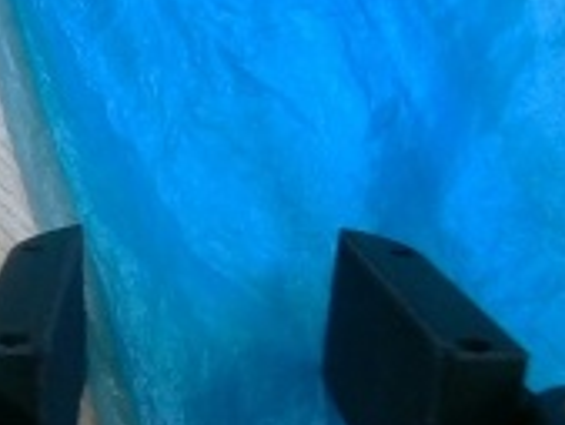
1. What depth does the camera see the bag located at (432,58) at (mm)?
141 mm.
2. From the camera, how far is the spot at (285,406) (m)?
0.095 m.
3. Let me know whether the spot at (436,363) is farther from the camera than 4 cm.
Yes.
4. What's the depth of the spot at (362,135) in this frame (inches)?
5.2 in.
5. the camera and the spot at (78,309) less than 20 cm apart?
Yes.
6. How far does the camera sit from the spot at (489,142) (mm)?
135 mm.
